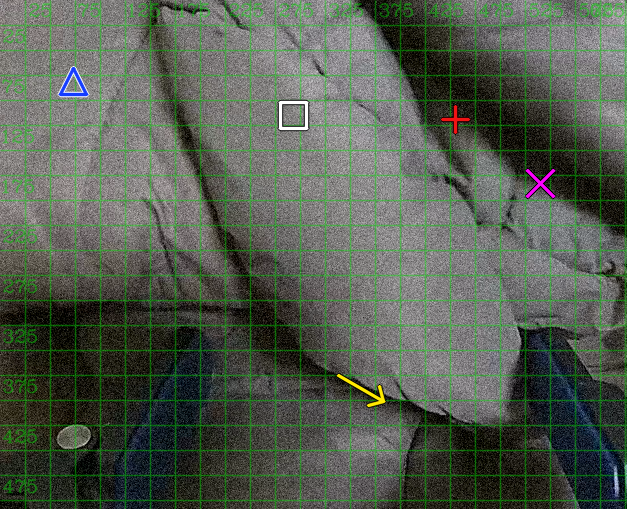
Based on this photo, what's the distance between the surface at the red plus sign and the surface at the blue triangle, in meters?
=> 0.110 meters.
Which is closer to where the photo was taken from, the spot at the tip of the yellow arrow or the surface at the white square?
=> The surface at the white square.
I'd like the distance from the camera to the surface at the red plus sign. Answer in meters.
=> 0.112 meters.
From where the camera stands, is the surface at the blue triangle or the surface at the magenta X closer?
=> The surface at the magenta X.
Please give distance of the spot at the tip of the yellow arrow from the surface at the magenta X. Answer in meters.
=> 0.068 meters.
